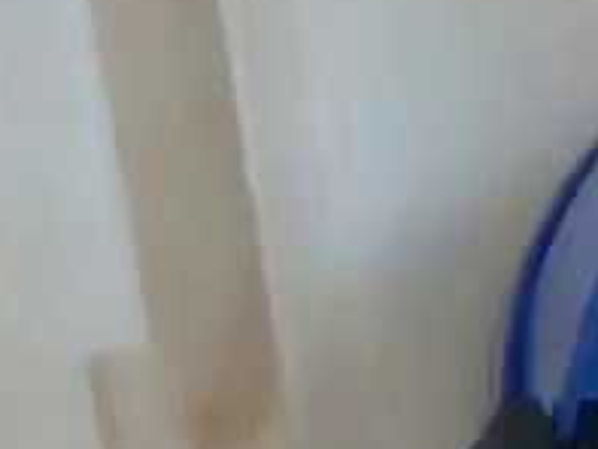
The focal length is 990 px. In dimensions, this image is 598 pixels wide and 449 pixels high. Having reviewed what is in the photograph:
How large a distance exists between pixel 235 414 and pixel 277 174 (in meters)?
0.16

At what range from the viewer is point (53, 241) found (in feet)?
1.07

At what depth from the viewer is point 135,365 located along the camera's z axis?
12.73 inches

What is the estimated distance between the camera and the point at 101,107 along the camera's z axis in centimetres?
33.1

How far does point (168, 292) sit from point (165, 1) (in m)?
0.10

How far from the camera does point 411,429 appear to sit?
0.18 meters

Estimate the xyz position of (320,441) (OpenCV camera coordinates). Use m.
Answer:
(0.004, 0.040, 0.181)

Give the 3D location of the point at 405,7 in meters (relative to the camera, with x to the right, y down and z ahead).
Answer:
(0.021, -0.041, 0.190)

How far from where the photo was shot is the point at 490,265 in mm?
187

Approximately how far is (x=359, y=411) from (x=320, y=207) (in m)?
0.04

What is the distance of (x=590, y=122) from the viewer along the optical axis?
0.19 m

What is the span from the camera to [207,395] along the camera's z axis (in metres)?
0.33

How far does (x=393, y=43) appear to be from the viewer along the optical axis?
0.620ft

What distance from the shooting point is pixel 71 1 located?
333 millimetres

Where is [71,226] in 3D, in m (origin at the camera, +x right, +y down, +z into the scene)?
(-0.070, 0.001, 0.326)

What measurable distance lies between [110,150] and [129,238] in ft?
0.09
